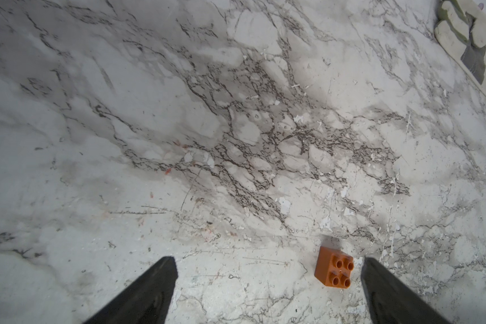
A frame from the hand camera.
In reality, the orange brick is 0.036 meters wide.
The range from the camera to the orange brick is 0.196 meters.
